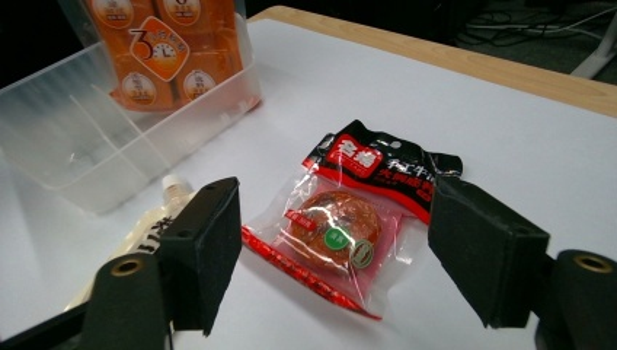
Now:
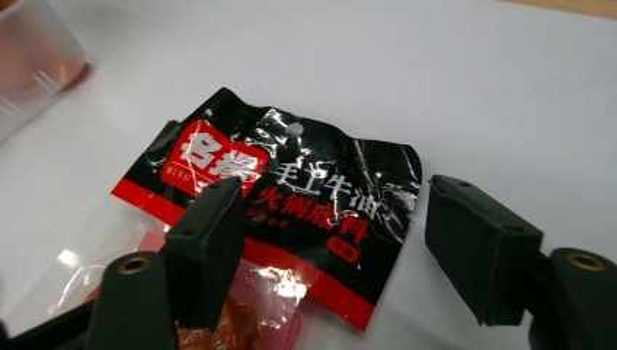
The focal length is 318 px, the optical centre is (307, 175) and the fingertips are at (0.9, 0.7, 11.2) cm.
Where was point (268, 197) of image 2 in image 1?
[384, 173]
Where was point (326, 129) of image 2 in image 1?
[414, 146]
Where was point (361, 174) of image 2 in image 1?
[432, 167]
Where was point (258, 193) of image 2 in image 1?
[379, 170]
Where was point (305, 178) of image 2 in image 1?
[403, 166]
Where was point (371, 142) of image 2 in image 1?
[437, 154]
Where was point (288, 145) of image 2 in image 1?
[393, 151]
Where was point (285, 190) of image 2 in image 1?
[393, 170]
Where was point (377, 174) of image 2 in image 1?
[440, 168]
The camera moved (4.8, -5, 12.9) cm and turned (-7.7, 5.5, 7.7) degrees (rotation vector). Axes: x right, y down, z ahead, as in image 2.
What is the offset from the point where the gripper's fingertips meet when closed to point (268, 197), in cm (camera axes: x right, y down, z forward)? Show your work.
Match in image 1: (384, 173)
Lens distortion: small
Corrected for the turn = (384, 173) rotated by (7.7, -5.5, -7.7) degrees = (349, 122)
Shift in x = 349 - 268 = 81 px
Pixels from centre = 349 - 307 = 42 px
Depth = (focal length · move right - pixels from centre · move ahead) / shift = (318 · 4.8 - 42 · 12.9) / 81 = (1526.4 - 541.8) / 81 = 984.6 / 81 = 12.2 cm
Right of the camera = (x - centre x) · depth / focal length = (268 - 307) · 12.2 / 318 = -1.5 cm
Down from the camera = (y - centre y) · depth / focal length = (197 - 175) · 12.2 / 318 = 0.8 cm
From the fingertips = (right, down, depth) - fingertips = (-1.5, 0.8, 12.2) - (0.9, 0.7, 11.2) = (-2.4, 0.1, 1.0) cm
Is that point where the fingertips would close? maybe
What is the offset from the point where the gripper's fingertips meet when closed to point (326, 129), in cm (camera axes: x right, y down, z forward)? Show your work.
Match in image 1: (414, 146)
Lens distortion: small
Corrected for the turn = (414, 146) rotated by (7.7, -5.5, -7.7) degrees = (376, 91)
Shift in x = 376 - 326 = 50 px
Pixels from centre = 376 - 307 = 69 px
Depth = (focal length · move right - pixels from centre · move ahead) / shift = (318 · 4.8 - 69 · 12.9) / 50 = (1526.4 - 890.1) / 50 = 636.3 / 50 = 12.7 cm
Right of the camera = (x - centre x) · depth / focal length = (326 - 307) · 12.7 / 318 = 0.8 cm
Down from the camera = (y - centre y) · depth / focal length = (129 - 175) · 12.7 / 318 = -1.8 cm
From the fingertips = (right, down, depth) - fingertips = (0.8, -1.8, 12.7) - (0.9, 0.7, 11.2) = (-0.1, -2.5, 1.5) cm
Is that point where the fingertips would close? no
